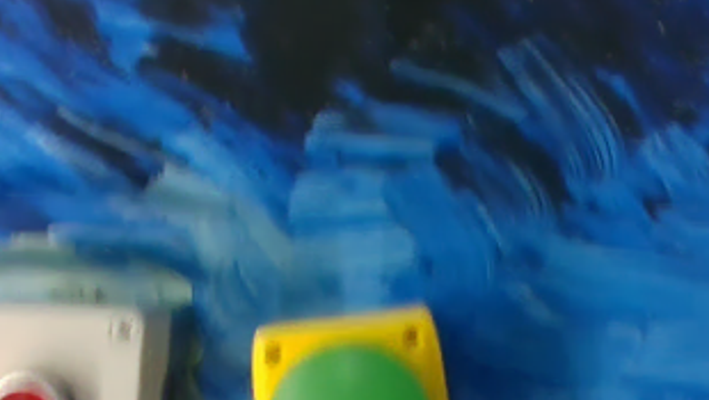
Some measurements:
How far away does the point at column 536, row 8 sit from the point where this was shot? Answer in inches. 17.7 inches.
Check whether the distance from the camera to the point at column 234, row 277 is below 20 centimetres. No.
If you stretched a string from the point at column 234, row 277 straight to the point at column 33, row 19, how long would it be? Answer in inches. 5.8 inches.
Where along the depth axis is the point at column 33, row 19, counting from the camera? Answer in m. 0.463 metres.
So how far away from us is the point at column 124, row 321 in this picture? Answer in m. 0.374 metres.
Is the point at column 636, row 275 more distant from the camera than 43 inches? No.
